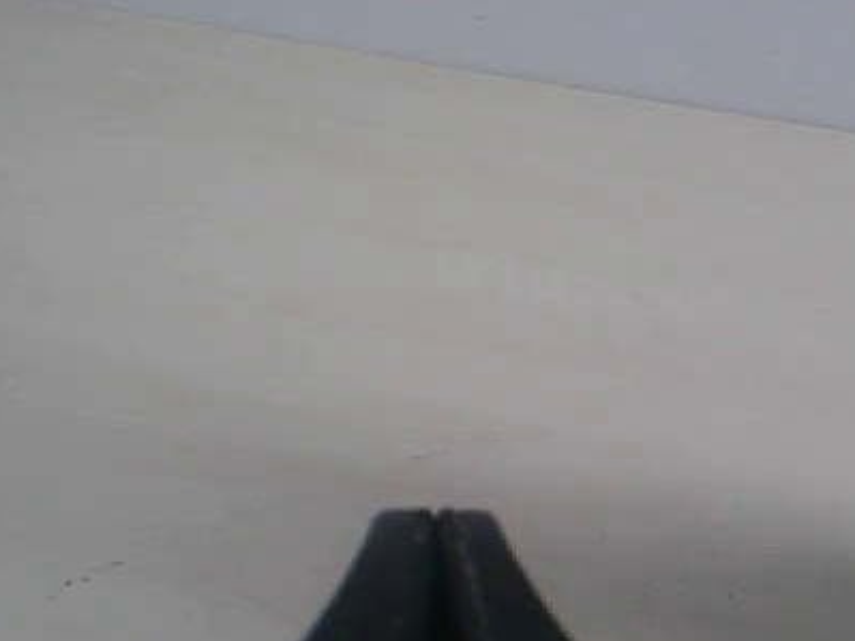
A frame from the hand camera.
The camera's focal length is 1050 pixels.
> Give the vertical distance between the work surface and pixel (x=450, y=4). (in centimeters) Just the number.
3.8
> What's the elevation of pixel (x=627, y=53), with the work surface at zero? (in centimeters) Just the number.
2.6
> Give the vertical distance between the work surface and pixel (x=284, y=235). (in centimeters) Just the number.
0.0
